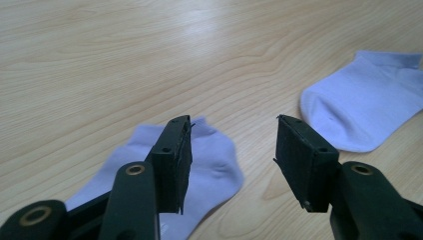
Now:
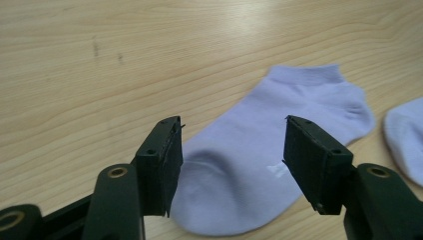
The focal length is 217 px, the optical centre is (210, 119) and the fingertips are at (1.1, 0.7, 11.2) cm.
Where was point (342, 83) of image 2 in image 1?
[214, 135]
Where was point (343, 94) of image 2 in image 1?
[210, 150]
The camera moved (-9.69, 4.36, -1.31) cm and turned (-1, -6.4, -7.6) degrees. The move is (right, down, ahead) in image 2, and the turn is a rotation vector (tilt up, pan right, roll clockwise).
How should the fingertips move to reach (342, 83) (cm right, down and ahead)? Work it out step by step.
Same point in image 1: (214, 135)
Lens distortion: small
Corrected for the turn = (214, 135) rotated by (1, 6.4, 7.6) degrees = (236, 133)
Parallax in x = 236 - 342 = -106 px
Pixels from centre = 236 - 210 = 26 px
Depth = (focal length * move right - pixels from centre * move ahead) / parallax = (217 * (-9.69) - 26 * (-1.31)) / (-106) = (-2102.73 - (-34.06)) / (-106) = -2068.67 / (-106) = 19.5 cm
Right of the camera: about 12.0 cm
Down from the camera: about -3.3 cm
Offset = (right, down, depth) - fingertips = (12.0, -3.3, 19.5) - (1.1, 0.7, 11.2) = (10.9, -4.0, 8.3) cm
Is that point where the fingertips would close? no
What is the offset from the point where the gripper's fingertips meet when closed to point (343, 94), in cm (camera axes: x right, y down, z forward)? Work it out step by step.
Same point in image 1: (210, 150)
Lens distortion: small
Corrected for the turn = (210, 150) rotated by (1, 6.4, 7.6) degrees = (230, 148)
Parallax in x = 230 - 343 = -113 px
Pixels from centre = 230 - 210 = 20 px
Depth = (focal length * move right - pixels from centre * move ahead) / parallax = (217 * (-9.69) - 20 * (-1.31)) / (-113) = (-2102.73 - (-26.2)) / (-113) = -2076.53 / (-113) = 18.4 cm
Right of the camera: about 11.5 cm
Down from the camera: about -2.1 cm
Offset = (right, down, depth) - fingertips = (11.5, -2.1, 18.4) - (1.1, 0.7, 11.2) = (10.4, -2.8, 7.2) cm
Is that point where the fingertips would close? no
